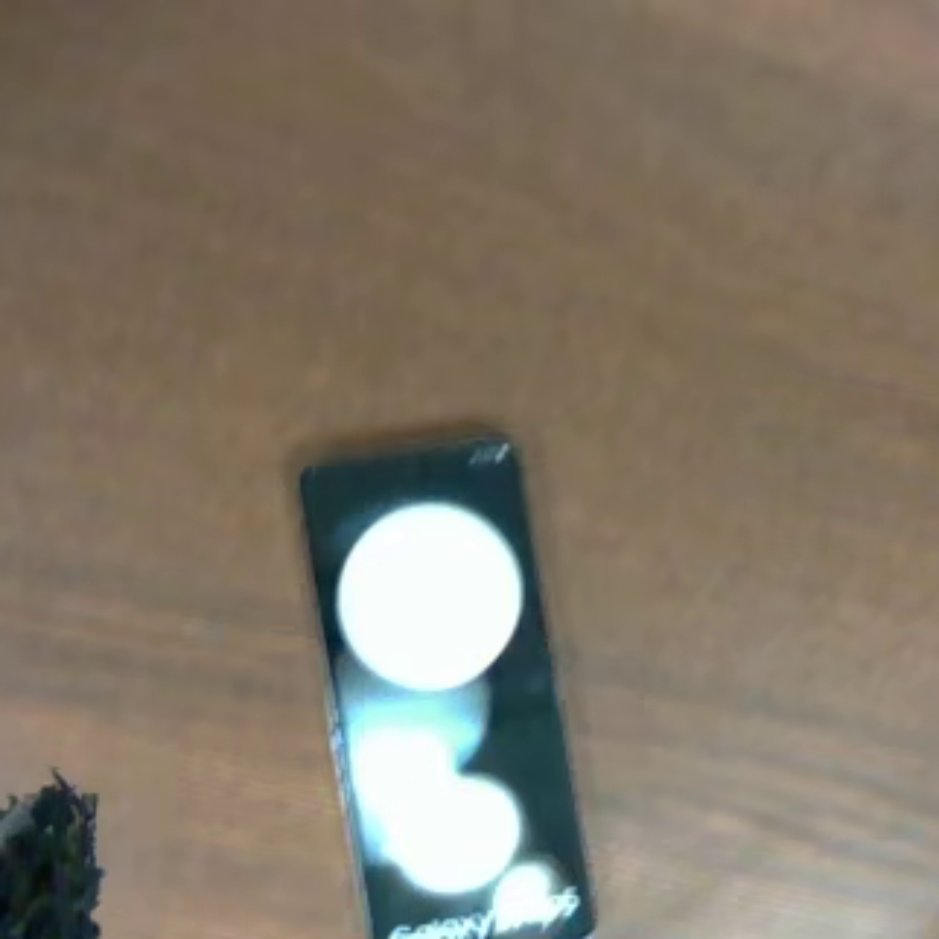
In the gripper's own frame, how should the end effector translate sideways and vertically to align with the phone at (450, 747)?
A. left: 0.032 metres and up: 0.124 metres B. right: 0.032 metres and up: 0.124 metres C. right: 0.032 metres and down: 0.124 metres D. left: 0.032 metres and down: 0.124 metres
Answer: D
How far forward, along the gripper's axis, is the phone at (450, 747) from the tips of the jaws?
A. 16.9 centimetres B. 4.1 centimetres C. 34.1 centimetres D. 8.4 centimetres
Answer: A
